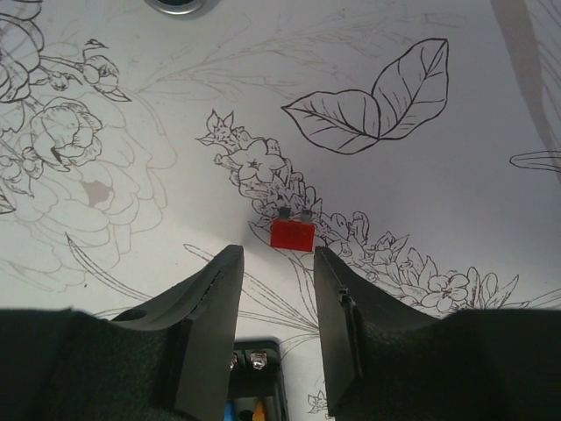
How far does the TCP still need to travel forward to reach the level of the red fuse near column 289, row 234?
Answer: roughly 0.008 m
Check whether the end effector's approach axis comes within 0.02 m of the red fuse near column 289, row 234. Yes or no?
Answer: yes
